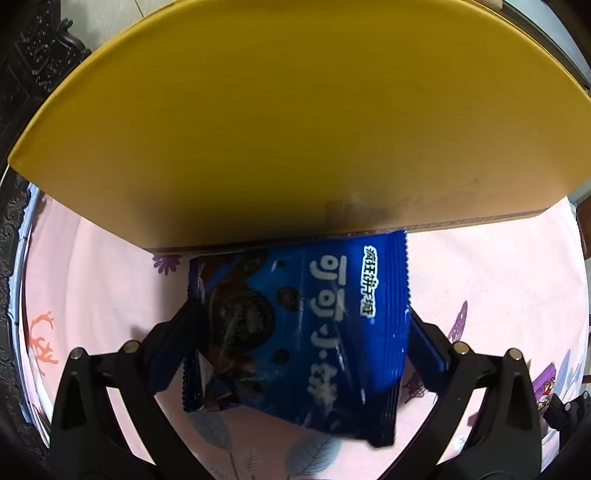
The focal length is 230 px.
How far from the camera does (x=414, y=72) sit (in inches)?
1.20

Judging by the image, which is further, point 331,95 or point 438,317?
point 438,317

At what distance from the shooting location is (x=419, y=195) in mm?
78

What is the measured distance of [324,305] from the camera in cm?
8.8

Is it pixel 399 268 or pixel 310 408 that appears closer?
pixel 310 408

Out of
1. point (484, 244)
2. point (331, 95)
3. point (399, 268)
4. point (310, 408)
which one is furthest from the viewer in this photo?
point (484, 244)

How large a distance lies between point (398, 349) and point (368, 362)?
0.014 meters

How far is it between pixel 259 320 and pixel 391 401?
2.68 inches

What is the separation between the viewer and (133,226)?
0.297 ft

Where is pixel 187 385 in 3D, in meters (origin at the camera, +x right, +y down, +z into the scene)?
(-0.054, 0.076, 0.086)

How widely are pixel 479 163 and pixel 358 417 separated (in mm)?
105

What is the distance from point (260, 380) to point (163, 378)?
4.0cm

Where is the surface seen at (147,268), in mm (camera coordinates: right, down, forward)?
(-106, 24, 137)

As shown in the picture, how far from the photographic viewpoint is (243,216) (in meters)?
0.088

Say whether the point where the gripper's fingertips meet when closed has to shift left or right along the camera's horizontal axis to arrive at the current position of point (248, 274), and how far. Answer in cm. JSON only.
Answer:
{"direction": "left", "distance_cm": 2.1}

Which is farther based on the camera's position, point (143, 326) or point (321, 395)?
point (143, 326)

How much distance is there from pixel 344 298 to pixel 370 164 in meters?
0.054

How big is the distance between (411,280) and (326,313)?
0.207 feet

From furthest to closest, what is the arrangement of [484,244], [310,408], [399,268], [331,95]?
[484,244]
[399,268]
[310,408]
[331,95]

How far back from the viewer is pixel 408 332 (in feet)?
0.269

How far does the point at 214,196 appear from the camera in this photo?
0.072 meters

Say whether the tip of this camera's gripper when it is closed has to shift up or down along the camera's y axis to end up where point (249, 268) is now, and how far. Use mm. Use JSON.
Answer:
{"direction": "up", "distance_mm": 19}

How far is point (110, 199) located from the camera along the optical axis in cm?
6.5

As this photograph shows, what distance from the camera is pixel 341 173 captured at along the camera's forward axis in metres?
0.064

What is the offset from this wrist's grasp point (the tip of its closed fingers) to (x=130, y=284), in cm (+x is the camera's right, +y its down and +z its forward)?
(-12.3, 0.2, 0.4)

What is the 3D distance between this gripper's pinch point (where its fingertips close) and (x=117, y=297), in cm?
13.8

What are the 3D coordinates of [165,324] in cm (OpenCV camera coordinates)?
(-5.6, 3.8, 8.1)
